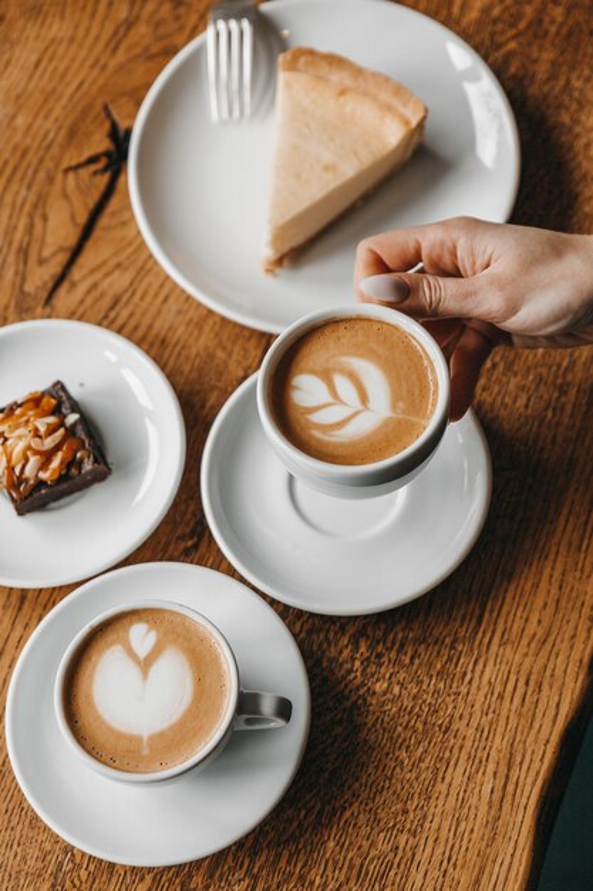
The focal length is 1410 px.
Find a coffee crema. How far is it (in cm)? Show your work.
Pixel: (353, 390)
Edges: (270, 403), (435, 379)
Size in pixels = √((435 − 270)² + (403 − 379)²) = 167 px
True size ≈ 7.6 cm
Depth = focal length × true size ÷ size in pixels = 1410 × 7.6 ÷ 167 = 64.2 cm
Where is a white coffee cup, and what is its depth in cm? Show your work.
Pixel: (233, 715)
Edges: (54, 686), (290, 715)
Size in pixels = √((290 − 54)² + (715 − 686)²) = 238 px
True size ≈ 10.7 cm
Depth = focal length × true size ÷ size in pixels = 1410 × 10.7 ÷ 238 = 63.4 cm
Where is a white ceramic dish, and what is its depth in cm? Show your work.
Pixel: (339, 528)
Edges: (202, 500), (478, 534)
Size in pixels = √((478 − 202)² + (534 − 500)²) = 278 px
True size ≈ 13.9 cm
Depth = focal length × true size ÷ size in pixels = 1410 × 13.9 ÷ 278 = 70.5 cm
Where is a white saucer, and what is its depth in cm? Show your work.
Pixel: (188, 796)
Edges: (57, 833), (273, 611)
Size in pixels = √((273 − 57)² + (833 − 611)²) = 310 px
True size ≈ 14.3 cm
Depth = focal length × true size ÷ size in pixels = 1410 × 14.3 ÷ 310 = 65.0 cm
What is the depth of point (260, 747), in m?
0.654
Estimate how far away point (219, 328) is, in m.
0.776
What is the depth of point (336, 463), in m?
0.632
